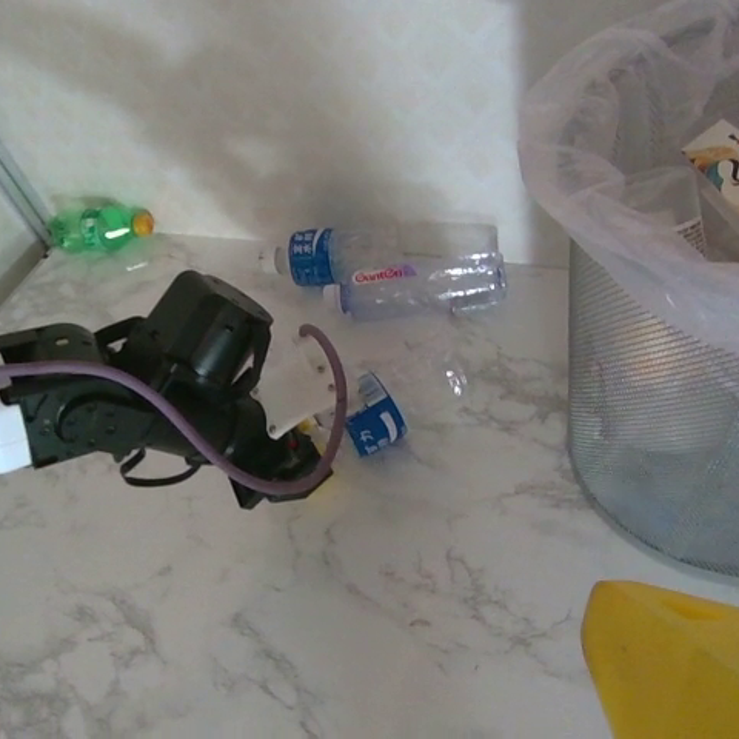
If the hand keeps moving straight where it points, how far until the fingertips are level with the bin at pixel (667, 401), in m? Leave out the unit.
0.213

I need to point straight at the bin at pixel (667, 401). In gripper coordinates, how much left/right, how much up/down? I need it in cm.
right 19.9, down 7.2

